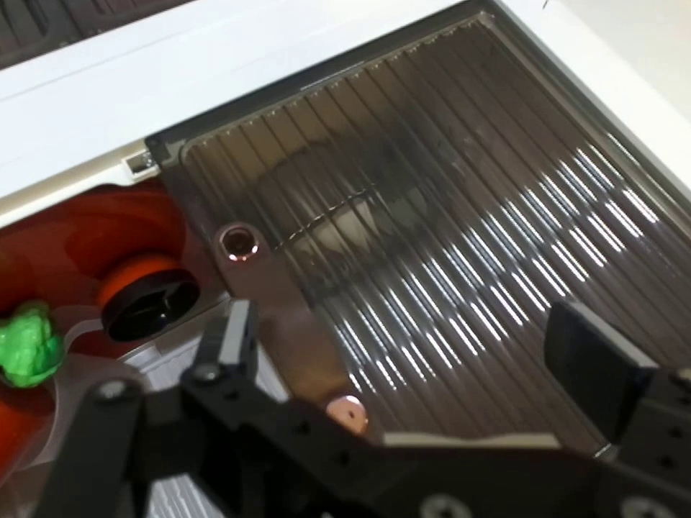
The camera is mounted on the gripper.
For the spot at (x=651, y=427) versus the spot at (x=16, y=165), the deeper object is the spot at (x=16, y=165).
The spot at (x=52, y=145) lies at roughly 21cm from the camera.
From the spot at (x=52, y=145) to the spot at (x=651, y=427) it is 23cm.
